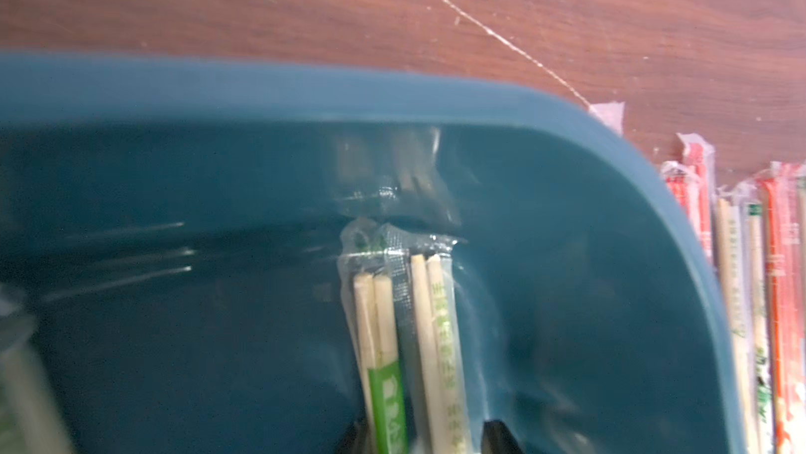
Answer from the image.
Input: The dark teal storage box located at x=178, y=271 is on the left or the right of the end effector?
Output: left
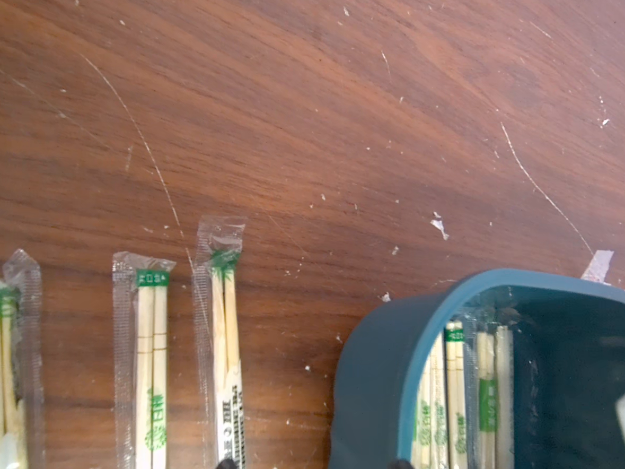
Input: The teal storage box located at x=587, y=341 is on the left or the right of the end effector?
Output: right
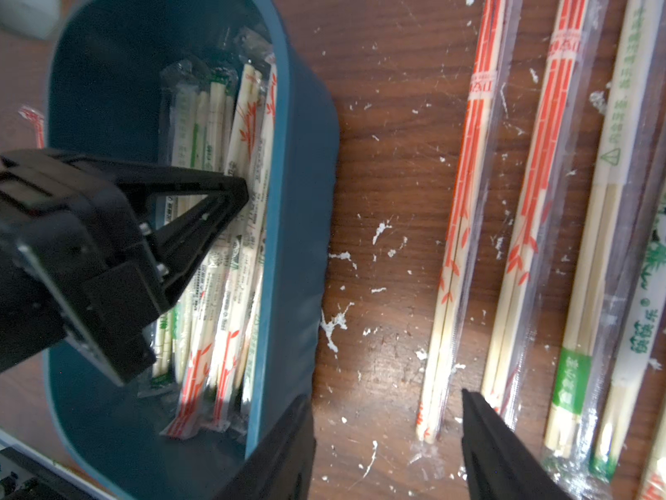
Input: The teal storage box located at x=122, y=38 is on the left or the right of the end effector?
Output: left
